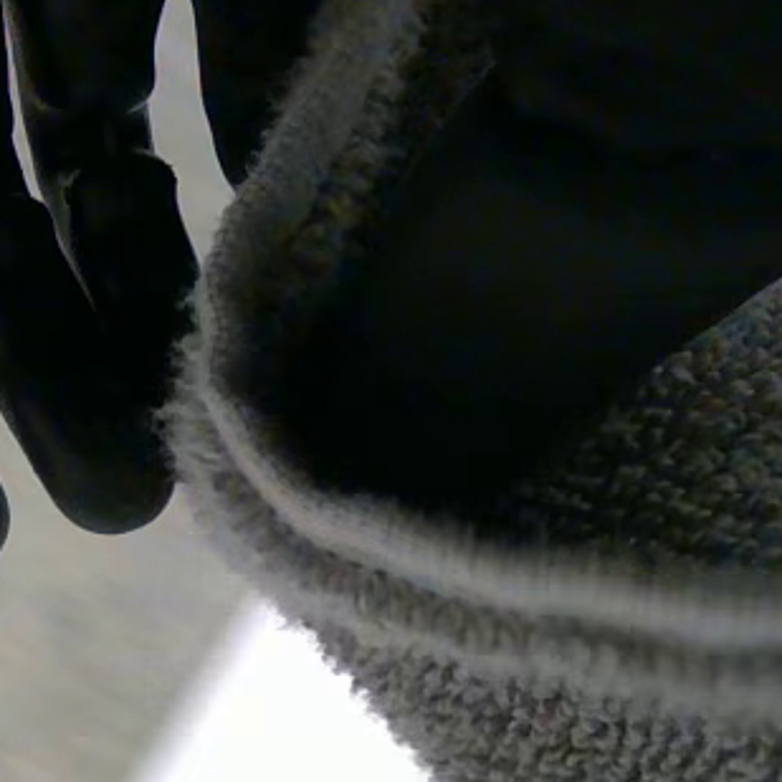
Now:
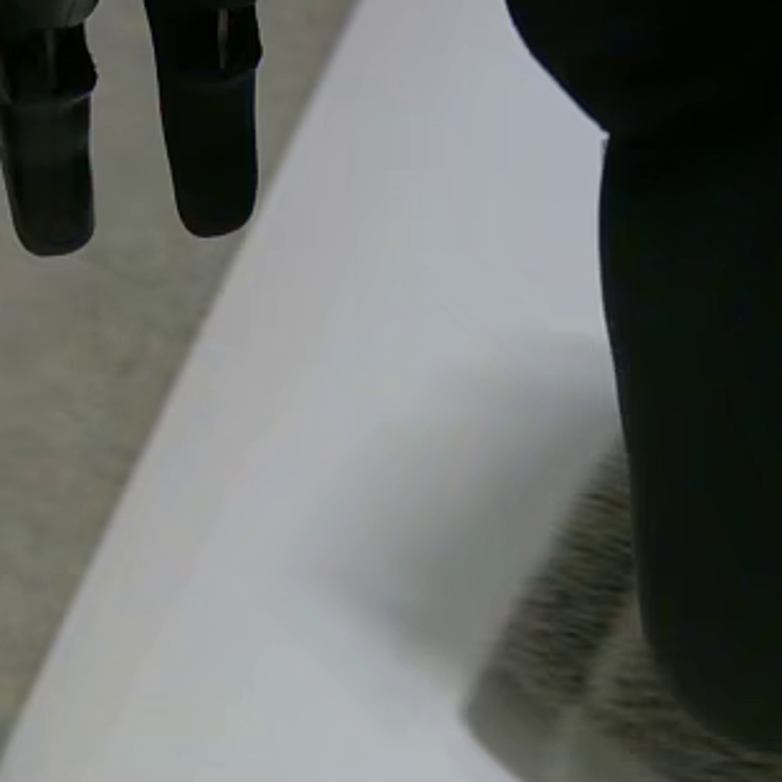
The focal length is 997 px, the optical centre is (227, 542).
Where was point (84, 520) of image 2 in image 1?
out of view
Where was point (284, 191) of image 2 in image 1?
[248, 635]
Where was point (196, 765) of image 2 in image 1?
out of view
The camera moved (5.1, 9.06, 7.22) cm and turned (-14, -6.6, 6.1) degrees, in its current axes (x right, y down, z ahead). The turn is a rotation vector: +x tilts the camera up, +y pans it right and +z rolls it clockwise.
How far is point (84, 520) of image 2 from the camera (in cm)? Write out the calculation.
Match in image 1: out of view, so can't triangulate
Estimated depth: about 58.2 cm
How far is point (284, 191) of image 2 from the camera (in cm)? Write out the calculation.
Match in image 1: (248, 635)
Lens distortion: small
Corrected for the turn = (248, 635) rotated by (14, 6.6, -6.1) degrees = (361, 381)
Shift in y = 381 - 191 = 190 px
Pixels from centre = 381 - 542 = -161 px
Depth = (focal length * move down - pixels from centre * move ahead) / shift = (997 * 9.06 - (-161) * 7.22) / 190 = (9032.82 - (-1162.42)) / 190 = 10195.24 / 190 = 53.7 cm
